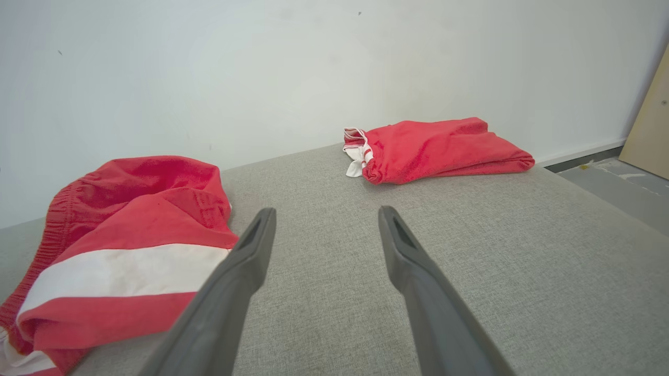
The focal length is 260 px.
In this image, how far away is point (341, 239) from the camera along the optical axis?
0.245 meters

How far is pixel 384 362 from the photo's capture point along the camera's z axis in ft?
0.525

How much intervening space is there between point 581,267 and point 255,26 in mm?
603

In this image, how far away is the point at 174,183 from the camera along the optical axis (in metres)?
0.297

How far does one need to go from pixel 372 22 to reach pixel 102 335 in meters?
0.634

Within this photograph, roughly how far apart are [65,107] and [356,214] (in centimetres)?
63.6

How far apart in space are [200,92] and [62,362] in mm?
505

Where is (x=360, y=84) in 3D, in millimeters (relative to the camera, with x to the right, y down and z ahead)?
(60, -280, 578)

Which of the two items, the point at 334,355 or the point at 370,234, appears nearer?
the point at 334,355

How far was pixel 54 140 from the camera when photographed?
0.506 meters

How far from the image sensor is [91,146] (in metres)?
0.528

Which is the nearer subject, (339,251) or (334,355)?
(334,355)

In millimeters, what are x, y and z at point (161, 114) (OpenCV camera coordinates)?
(-363, -197, 527)

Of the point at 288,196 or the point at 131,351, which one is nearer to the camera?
the point at 131,351

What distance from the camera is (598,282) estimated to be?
17.7 cm

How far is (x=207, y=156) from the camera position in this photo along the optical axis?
0.589 m

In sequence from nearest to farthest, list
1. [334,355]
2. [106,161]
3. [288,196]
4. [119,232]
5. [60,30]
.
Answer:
[334,355] < [119,232] < [288,196] < [60,30] < [106,161]

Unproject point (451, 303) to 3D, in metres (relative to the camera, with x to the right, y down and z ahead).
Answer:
(0.030, 0.025, 0.066)

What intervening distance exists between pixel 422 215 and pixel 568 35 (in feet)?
2.502

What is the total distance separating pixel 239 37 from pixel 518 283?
58.8 cm

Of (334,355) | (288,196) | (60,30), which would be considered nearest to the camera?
(334,355)

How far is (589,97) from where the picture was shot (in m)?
0.721

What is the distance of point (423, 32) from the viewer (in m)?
0.548
